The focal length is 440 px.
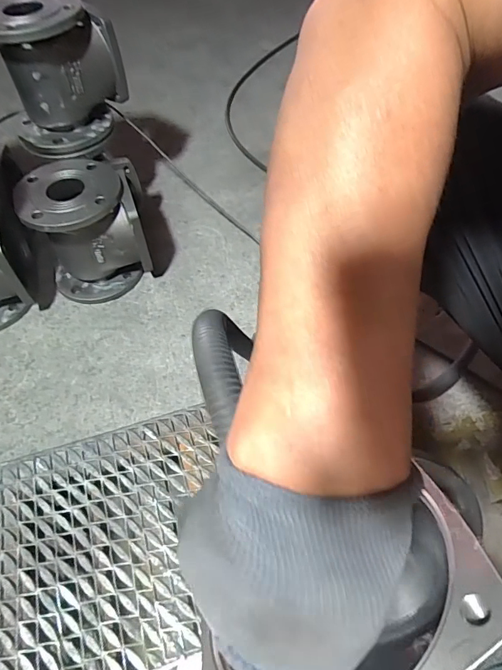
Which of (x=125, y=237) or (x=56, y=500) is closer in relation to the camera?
(x=56, y=500)

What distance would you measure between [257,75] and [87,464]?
1.038 metres

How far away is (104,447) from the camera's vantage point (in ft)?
1.565

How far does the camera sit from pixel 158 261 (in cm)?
84.5

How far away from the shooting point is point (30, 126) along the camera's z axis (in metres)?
0.783

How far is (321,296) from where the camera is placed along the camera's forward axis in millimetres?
164

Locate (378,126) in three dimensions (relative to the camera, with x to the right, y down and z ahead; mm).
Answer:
(49, -81, 169)

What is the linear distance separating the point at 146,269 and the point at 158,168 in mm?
317

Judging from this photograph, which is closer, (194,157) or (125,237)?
(125,237)

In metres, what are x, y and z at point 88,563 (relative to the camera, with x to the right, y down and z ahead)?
(-0.154, 0.216, 0.414)

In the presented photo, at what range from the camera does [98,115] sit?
2.516 ft

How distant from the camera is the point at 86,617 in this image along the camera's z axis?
0.389m

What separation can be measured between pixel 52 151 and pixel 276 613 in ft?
2.658

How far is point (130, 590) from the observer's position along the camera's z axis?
39.9 centimetres

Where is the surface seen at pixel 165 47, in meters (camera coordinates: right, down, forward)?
(-0.228, -0.761, 1.154)

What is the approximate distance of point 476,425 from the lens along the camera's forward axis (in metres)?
0.686

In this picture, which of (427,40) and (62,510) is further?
(62,510)

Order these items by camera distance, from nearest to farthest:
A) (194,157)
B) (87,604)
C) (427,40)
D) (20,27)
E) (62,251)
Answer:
1. (427,40)
2. (87,604)
3. (20,27)
4. (62,251)
5. (194,157)

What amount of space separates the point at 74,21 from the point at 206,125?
1.560ft

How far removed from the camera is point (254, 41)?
1162mm

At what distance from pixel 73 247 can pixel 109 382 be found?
243 mm

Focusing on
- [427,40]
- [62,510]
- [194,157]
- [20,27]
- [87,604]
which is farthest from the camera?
[194,157]

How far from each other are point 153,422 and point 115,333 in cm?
34.5
